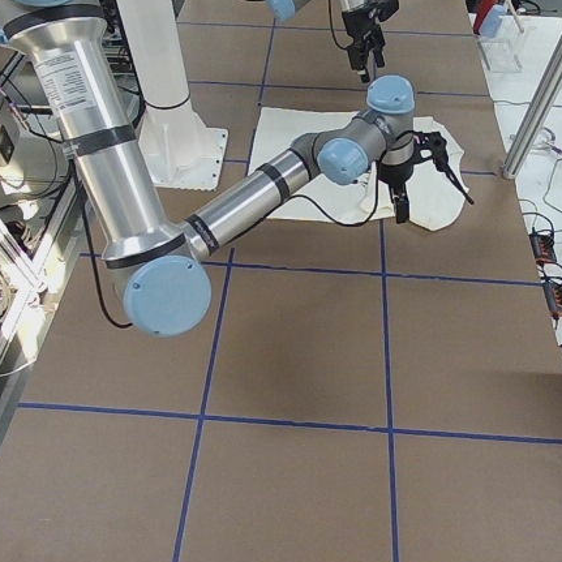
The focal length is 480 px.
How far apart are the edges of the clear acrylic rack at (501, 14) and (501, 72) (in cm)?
21.3
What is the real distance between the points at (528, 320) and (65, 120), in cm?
105.9
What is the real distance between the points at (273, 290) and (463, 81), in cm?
112.9
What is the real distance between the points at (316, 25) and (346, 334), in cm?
143.1
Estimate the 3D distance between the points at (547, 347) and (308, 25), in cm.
155.6
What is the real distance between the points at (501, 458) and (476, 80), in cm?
135.4
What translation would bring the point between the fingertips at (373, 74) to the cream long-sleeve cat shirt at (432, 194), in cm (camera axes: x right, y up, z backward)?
19.1, -29.4, -12.6
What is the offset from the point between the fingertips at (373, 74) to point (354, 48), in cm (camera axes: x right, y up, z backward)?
-6.3, 2.3, 9.4
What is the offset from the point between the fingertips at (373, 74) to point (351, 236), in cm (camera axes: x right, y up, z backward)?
-5.4, -42.4, -3.7
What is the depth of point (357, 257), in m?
1.268
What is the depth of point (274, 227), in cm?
132.2
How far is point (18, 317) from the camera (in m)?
2.012
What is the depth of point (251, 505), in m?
0.925
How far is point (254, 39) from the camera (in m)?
1.885
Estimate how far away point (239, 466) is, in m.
0.963
